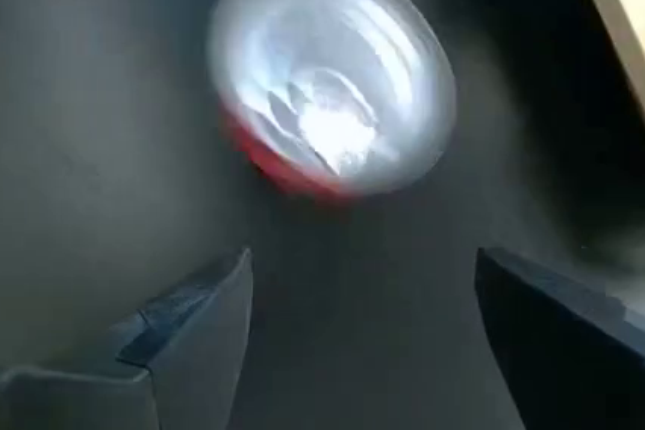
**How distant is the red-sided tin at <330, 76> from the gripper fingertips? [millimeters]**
99 millimeters

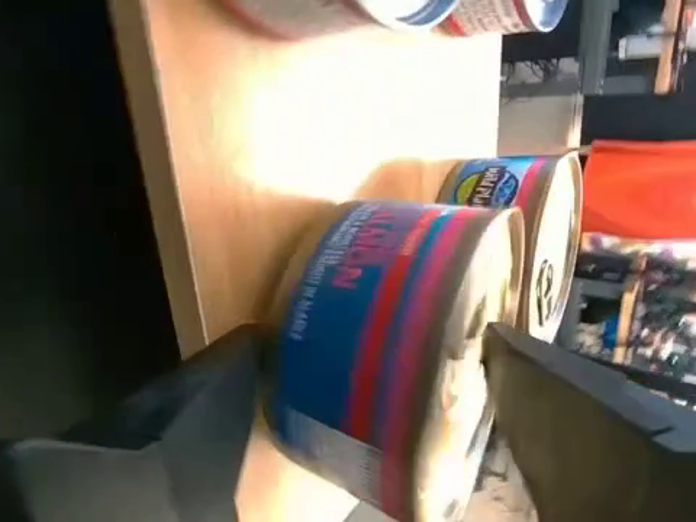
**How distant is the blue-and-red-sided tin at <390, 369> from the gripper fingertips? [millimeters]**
11 millimeters

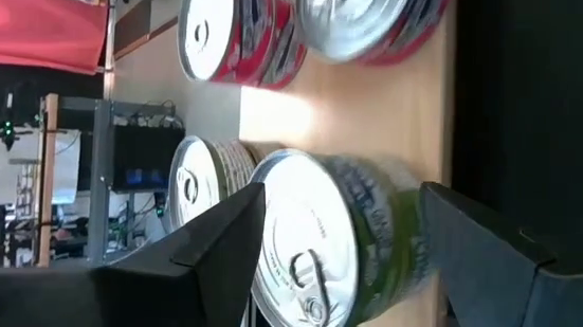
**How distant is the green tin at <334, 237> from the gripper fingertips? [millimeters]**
29 millimeters

